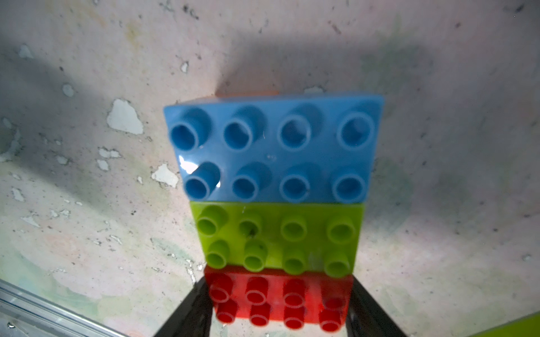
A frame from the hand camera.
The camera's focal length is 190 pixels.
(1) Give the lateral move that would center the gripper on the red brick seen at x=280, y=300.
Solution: Right by 0.3 cm
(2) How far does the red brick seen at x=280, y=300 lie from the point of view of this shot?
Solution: Roughly 8.4 cm
